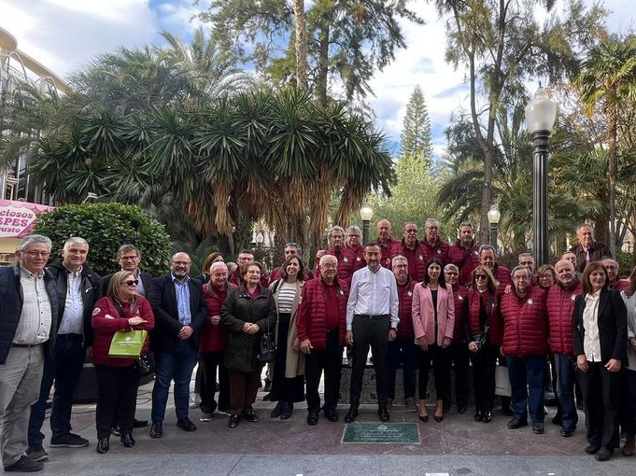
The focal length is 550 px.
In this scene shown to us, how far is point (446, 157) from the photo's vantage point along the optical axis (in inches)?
1065

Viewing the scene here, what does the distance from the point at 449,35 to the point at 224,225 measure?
16.2 meters

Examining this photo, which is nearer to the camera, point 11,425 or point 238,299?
point 11,425

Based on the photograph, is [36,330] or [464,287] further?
[464,287]

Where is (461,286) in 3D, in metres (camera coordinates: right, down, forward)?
(1.75, 0.58, 6.48)

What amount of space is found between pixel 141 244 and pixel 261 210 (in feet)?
17.6

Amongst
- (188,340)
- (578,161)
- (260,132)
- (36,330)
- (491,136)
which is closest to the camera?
(36,330)

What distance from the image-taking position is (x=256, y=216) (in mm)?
14006

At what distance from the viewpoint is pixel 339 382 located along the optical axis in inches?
260

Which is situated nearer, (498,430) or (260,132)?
(498,430)

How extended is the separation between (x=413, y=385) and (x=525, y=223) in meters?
18.2

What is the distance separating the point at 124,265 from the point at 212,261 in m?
1.31

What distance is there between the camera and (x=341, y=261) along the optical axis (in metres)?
7.37

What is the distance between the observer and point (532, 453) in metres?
4.97

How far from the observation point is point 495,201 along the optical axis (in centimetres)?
2583

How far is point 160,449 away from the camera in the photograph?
5644mm

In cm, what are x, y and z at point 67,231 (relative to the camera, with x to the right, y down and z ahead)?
(-327, -8, 810)

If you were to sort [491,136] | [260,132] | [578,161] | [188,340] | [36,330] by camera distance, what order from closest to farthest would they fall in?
[36,330] → [188,340] → [260,132] → [578,161] → [491,136]

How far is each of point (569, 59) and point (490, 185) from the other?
6446 millimetres

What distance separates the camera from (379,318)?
6180 millimetres

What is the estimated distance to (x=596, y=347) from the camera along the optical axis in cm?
481

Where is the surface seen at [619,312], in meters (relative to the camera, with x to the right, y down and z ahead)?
(2.82, 0.70, 4.75)

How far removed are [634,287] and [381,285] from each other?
2.70 m
